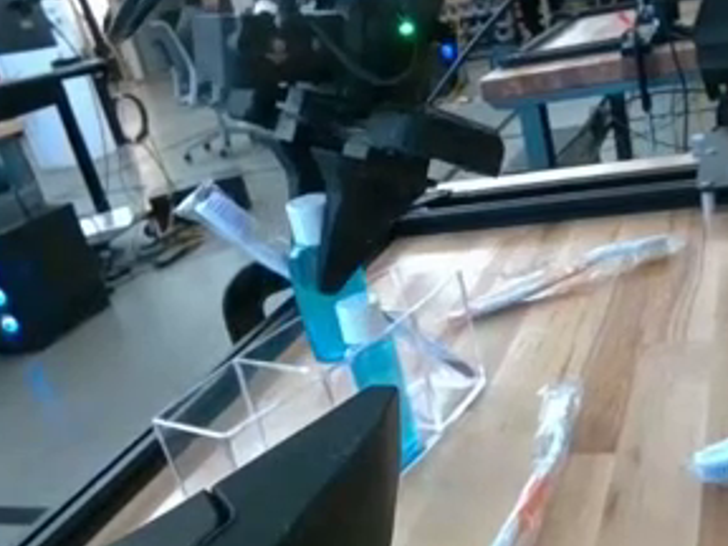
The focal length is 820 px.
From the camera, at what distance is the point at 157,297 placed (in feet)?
12.558

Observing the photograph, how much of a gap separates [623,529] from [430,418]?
0.157 metres

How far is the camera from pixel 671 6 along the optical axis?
1.707m

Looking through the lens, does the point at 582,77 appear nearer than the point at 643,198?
No

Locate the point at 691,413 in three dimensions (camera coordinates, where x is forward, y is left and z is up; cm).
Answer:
(41.6, -17.6, -7.6)

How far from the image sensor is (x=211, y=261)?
162.58 inches

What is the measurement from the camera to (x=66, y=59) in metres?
4.409

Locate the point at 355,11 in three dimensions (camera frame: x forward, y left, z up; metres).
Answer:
(0.386, 0.003, 0.120)

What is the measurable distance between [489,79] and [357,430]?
5.984 feet

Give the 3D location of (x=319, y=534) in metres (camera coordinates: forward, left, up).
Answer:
(0.072, 0.004, -0.023)

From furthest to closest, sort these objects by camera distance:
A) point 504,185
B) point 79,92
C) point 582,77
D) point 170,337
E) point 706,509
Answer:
point 79,92 > point 170,337 > point 582,77 > point 504,185 > point 706,509

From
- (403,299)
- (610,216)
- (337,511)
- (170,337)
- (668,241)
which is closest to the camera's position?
(337,511)

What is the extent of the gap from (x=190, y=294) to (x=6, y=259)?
70.6 centimetres

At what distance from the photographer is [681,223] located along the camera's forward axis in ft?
2.230

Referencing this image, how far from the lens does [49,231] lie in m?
3.619

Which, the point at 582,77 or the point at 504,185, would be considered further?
the point at 582,77

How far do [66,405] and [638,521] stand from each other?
113.04 inches

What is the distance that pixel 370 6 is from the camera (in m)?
0.388

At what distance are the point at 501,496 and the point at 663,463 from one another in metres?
0.082

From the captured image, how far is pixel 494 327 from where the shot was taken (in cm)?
58.8

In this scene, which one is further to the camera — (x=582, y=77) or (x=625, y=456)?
(x=582, y=77)

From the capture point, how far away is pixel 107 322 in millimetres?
3660

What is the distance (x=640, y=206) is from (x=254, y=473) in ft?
2.311
